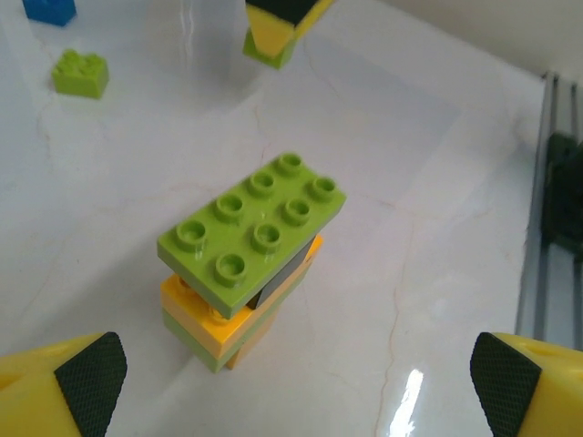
Input: Reading the photo right to left like a line of Arabic text, do you come to the blue brick at (57, 13) after or before the photo's centre?
Output: after
Input: Approaching the blue brick at (57, 13) to sweep it apart from the lime green lego brick at (231, 246): come at it from the left or right, in camera terms?
Output: right
